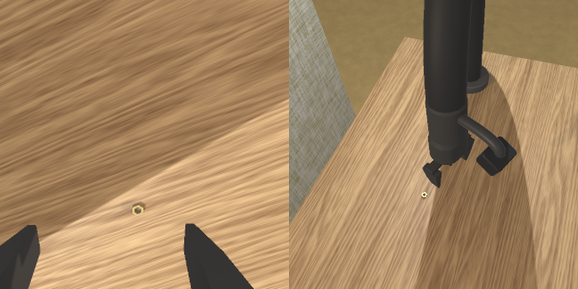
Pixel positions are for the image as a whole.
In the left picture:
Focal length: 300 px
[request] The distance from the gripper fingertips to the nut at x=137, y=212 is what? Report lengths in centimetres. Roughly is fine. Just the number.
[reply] 14
